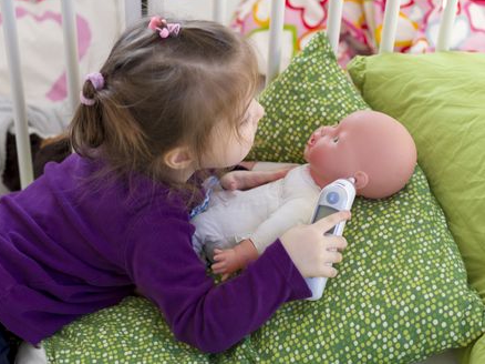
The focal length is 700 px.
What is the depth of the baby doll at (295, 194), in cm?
97.9
